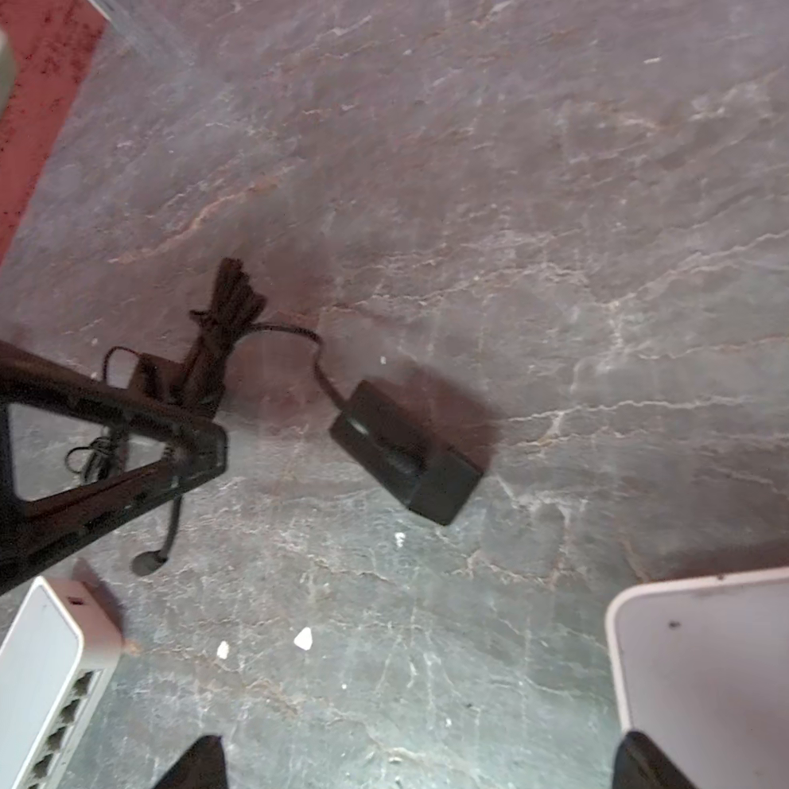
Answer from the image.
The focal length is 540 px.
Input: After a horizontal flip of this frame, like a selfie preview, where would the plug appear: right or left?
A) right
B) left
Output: A)
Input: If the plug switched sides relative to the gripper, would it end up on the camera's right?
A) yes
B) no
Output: A)
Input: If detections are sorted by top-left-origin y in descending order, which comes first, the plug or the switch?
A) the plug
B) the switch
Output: B)
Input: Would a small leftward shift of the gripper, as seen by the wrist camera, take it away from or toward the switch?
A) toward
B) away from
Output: A)
